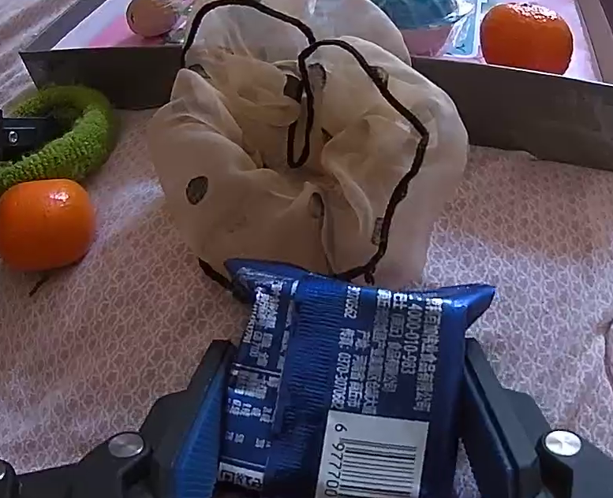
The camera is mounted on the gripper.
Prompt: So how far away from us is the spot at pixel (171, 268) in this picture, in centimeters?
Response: The depth is 14.9 cm.

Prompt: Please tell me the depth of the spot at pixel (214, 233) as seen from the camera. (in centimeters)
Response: It's about 13.0 cm away.

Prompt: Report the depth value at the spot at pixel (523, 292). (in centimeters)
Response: About 13.1 cm.

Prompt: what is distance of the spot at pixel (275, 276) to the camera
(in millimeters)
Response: The spot at pixel (275, 276) sits about 108 mm away.

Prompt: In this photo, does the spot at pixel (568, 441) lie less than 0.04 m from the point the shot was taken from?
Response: No.

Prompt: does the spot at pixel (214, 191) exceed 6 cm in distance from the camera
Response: Yes.

